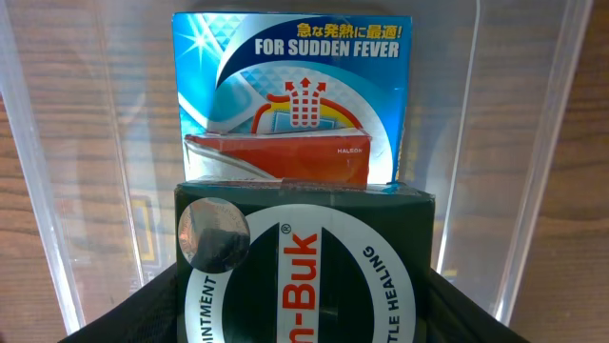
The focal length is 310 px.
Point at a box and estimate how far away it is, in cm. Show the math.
Location: (305, 268)
Endpoints: (177, 261), (429, 261)
Span in the image = 429 − 177 = 252 px
Real span ≈ 6.0 cm
Depth = focal length × real span ÷ span in the image = 310 × 6.0 ÷ 252 = 7.4 cm
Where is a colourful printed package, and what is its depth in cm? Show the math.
Location: (282, 72)
Endpoints: (178, 94), (405, 100)
Span in the image = √((405 − 178)² + (100 − 94)²) = 227 px
Real span ≈ 10.2 cm
Depth = focal length × real span ÷ span in the image = 310 × 10.2 ÷ 227 = 13.9 cm
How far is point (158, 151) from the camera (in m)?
0.176
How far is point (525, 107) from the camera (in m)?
0.175
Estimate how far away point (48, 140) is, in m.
0.172
